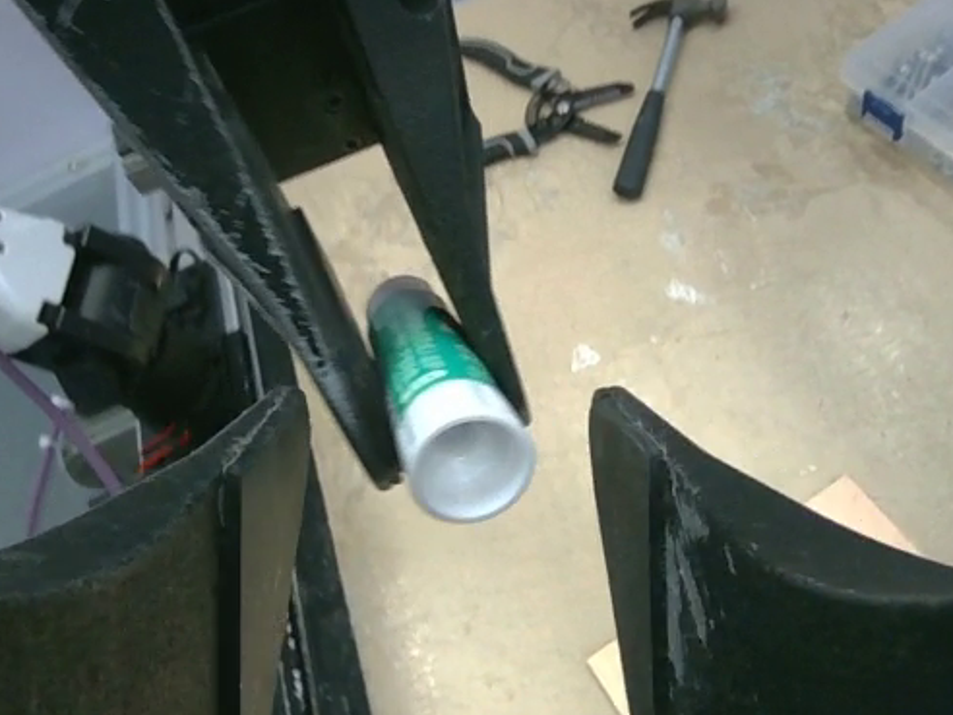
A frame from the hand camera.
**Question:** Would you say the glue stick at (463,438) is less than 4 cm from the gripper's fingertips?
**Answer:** Yes.

